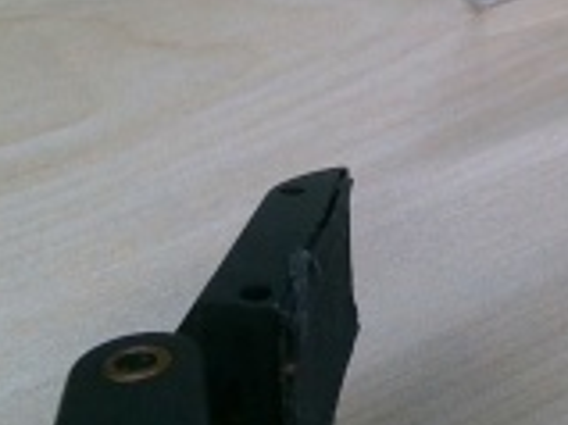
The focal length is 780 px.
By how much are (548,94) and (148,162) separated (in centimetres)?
8.1

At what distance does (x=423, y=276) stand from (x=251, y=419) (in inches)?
2.72

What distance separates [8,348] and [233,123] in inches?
2.17

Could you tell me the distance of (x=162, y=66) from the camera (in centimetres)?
16.4

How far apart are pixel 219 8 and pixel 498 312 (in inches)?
3.46

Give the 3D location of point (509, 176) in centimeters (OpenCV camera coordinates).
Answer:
(4.4, -0.7, 14.7)

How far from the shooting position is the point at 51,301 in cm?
14.0

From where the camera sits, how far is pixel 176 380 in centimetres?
6.9

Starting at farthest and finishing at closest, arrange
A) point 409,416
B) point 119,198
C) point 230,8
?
point 230,8
point 119,198
point 409,416

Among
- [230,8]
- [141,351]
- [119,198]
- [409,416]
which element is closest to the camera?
[141,351]

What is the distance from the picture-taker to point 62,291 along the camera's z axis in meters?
0.141

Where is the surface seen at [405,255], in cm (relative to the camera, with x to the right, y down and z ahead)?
(2.2, 0.8, 14.0)

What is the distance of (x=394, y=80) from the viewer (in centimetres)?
16.0

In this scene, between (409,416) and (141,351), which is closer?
(141,351)

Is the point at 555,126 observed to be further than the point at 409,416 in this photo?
Yes

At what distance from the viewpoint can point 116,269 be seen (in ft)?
0.466

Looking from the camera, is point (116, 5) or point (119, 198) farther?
point (116, 5)

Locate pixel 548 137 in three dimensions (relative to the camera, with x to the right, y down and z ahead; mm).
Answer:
(53, -15, 151)

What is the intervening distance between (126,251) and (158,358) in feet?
0.244

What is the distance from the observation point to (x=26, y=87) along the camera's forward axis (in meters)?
0.163

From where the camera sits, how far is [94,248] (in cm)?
14.4

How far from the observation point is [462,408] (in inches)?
4.94
